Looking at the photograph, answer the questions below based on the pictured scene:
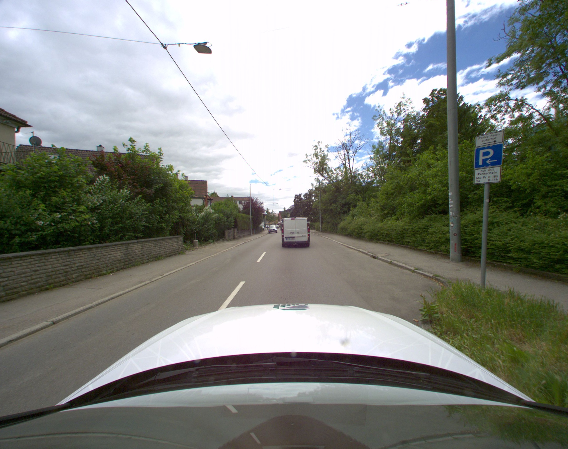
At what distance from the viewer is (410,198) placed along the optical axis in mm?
11215

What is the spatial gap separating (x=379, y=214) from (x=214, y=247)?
41.3 ft

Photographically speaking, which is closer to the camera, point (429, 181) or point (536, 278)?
point (536, 278)

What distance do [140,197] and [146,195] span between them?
0.81 feet

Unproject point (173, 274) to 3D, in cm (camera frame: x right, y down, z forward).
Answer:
(-403, 177, 749)

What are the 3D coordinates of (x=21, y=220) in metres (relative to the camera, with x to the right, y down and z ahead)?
(-6.90, -0.08, 5.51)

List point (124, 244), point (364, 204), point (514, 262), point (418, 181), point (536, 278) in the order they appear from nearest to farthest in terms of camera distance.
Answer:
point (536, 278) < point (514, 262) < point (124, 244) < point (418, 181) < point (364, 204)

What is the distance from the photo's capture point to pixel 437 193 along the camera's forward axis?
903 cm

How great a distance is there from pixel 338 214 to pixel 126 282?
22220mm

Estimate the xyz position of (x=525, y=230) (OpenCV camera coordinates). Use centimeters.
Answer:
(620, 20, 554)

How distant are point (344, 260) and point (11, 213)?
33.7 feet

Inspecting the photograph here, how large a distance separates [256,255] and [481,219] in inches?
359

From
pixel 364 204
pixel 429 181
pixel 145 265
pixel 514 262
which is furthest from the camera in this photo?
pixel 364 204

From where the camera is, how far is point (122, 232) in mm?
8822

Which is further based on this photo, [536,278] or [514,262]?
[514,262]

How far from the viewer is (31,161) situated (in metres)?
6.62

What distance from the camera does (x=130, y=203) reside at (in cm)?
1026

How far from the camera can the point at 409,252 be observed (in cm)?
962

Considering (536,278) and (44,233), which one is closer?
(536,278)

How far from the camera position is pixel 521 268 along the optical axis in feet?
18.1

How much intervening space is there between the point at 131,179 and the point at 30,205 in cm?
429

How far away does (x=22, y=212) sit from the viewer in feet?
18.6

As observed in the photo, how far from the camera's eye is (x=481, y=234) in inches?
265
